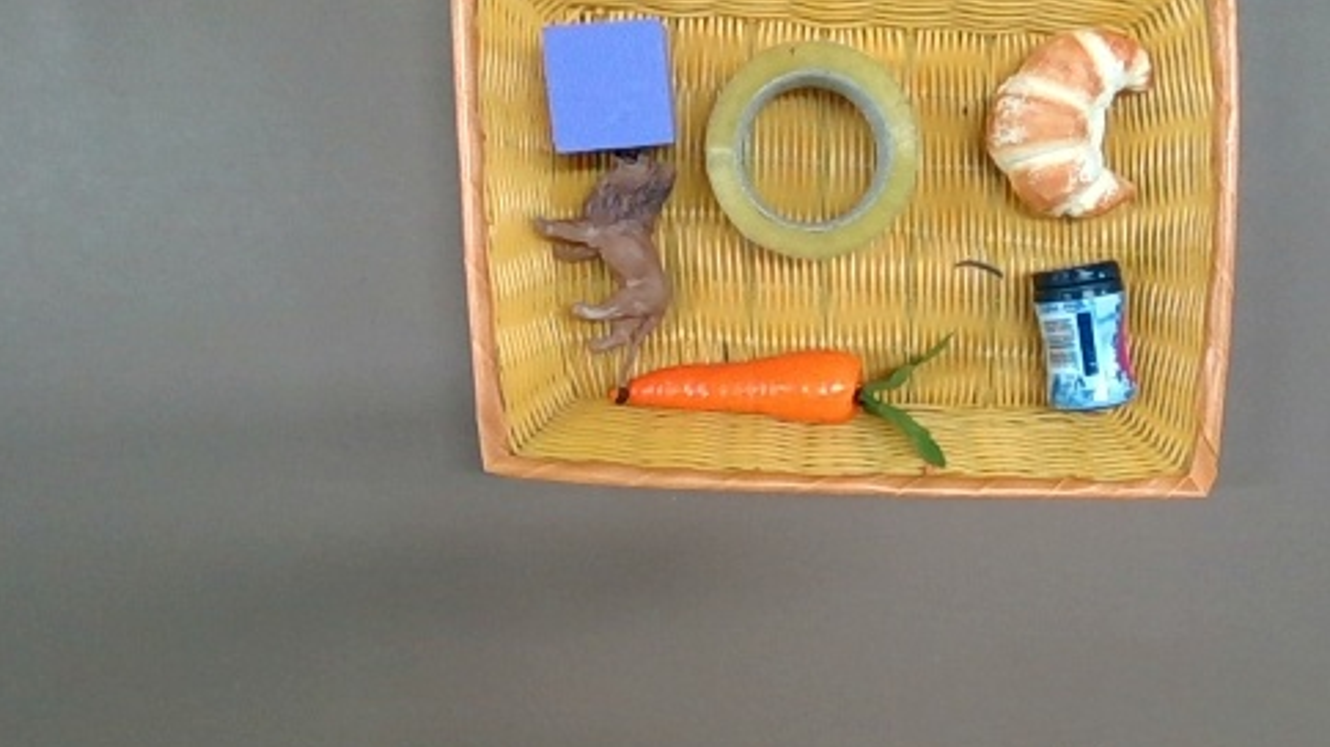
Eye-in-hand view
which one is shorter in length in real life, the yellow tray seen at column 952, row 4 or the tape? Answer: The tape.
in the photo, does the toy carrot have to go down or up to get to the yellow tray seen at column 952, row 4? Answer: Up.
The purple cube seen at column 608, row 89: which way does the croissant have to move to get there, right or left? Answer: Left.
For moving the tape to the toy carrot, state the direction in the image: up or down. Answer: Down.
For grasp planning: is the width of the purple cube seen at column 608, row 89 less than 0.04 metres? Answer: No.
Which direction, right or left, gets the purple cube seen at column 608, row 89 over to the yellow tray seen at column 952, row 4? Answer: Right.
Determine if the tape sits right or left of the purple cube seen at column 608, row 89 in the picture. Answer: Right.
